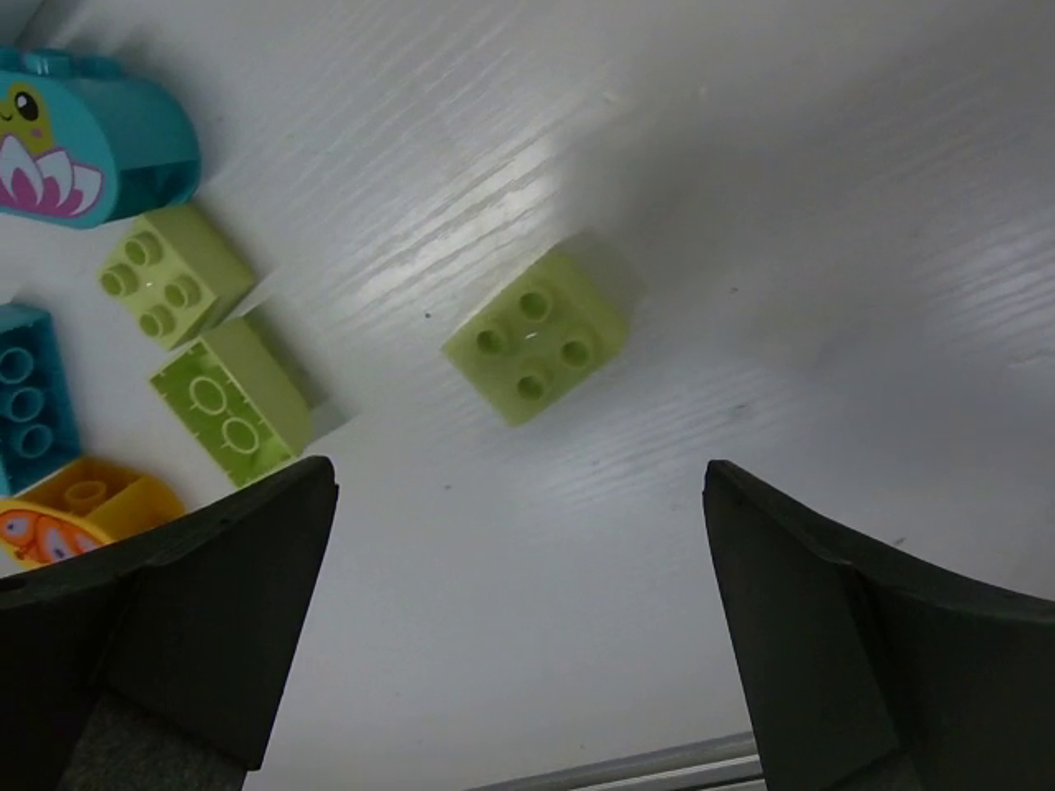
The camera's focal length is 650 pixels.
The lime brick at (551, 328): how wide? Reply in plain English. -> The lime brick at (551, 328): about 4.3 cm.
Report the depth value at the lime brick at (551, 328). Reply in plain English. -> I'd estimate 16.7 cm.
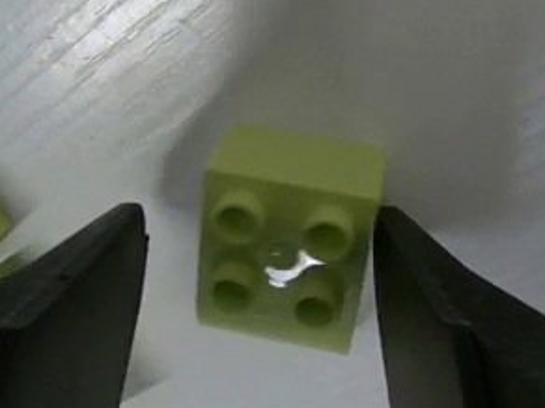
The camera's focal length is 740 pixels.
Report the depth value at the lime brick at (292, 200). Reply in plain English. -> I'd estimate 12.6 cm.
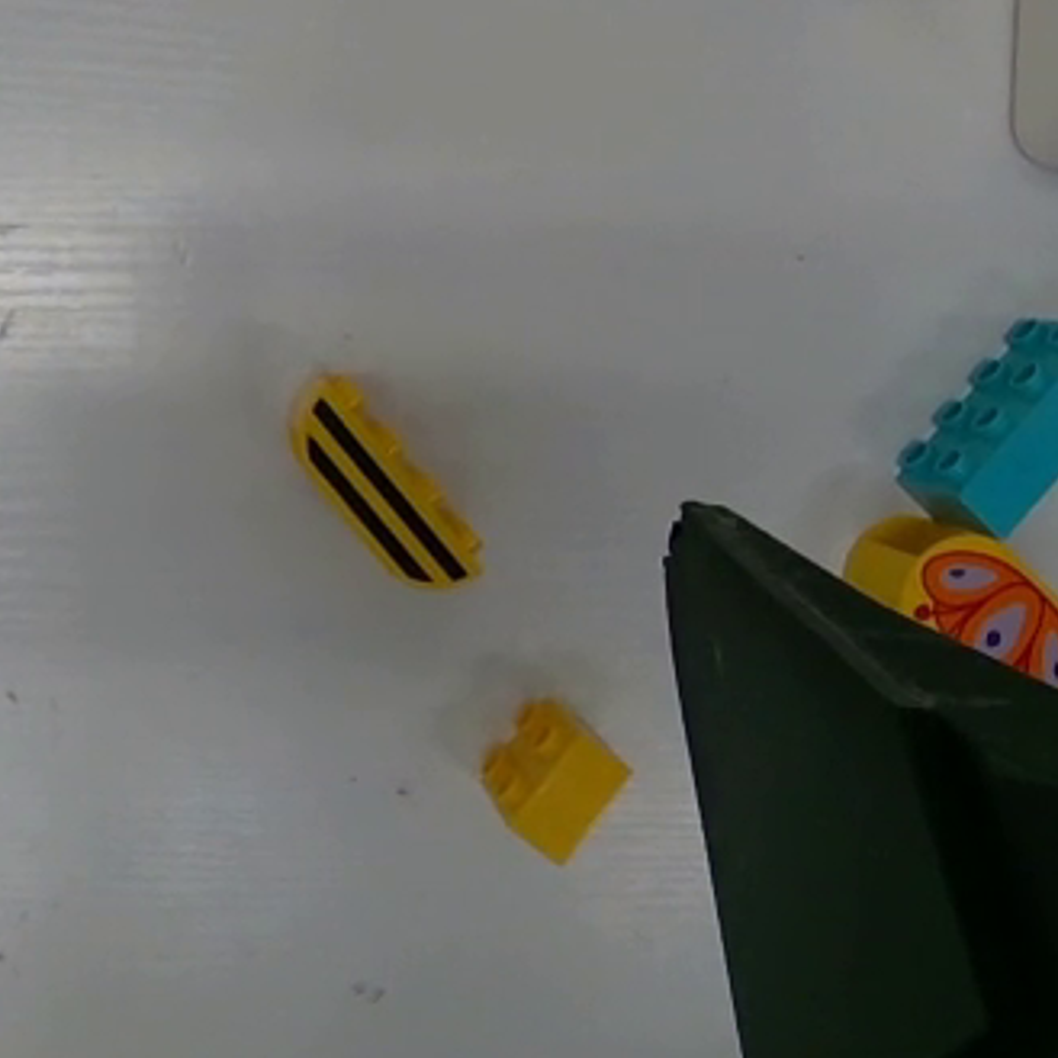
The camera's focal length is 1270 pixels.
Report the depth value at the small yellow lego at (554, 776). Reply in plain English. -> I'd estimate 32.6 cm.
